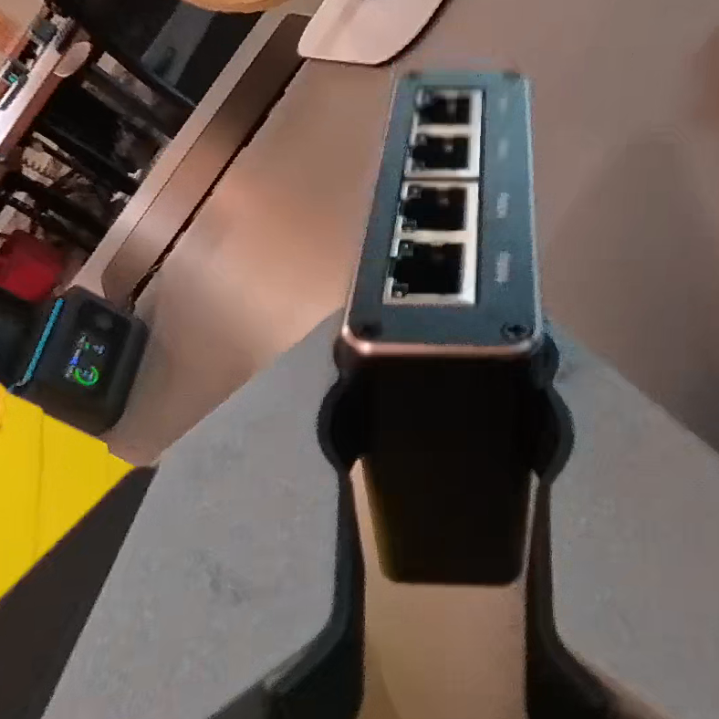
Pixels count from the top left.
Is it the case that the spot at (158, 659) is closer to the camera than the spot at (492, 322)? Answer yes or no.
Yes
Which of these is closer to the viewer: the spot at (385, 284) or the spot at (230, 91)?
The spot at (385, 284)
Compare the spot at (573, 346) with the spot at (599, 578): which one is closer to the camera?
The spot at (599, 578)
